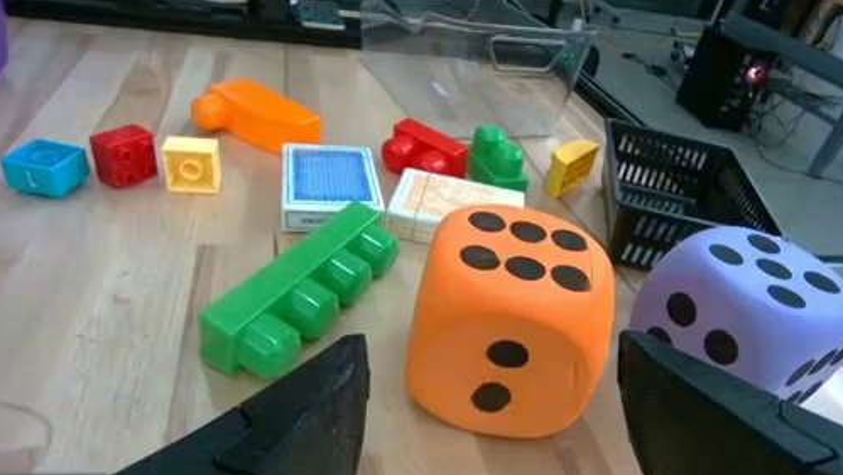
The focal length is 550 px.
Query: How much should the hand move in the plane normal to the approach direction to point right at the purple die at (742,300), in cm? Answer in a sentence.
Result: To center the purple die at (742,300) on the tool axis, the gripper moves 11.9 centimetres to the right and 4.3 centimetres down.
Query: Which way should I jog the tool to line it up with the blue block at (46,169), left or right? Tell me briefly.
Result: Easy: left.
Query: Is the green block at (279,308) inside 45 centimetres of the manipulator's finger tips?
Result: Yep
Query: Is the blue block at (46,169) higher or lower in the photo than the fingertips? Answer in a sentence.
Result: In the photo, the blue block at (46,169) appears higher than the fingertips.
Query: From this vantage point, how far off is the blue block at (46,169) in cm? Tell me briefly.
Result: 32.8 centimetres or so.
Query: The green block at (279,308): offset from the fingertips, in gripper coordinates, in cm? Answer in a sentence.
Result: Move 9.5 centimetres to the left, 5.7 centimetres down and 14.8 centimetres forward.
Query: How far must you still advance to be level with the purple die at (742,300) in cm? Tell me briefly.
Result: The purple die at (742,300): 12.6 centimetres.
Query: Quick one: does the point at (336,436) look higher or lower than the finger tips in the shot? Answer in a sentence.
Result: In the shot, the point at (336,436) appears lower than the finger tips.
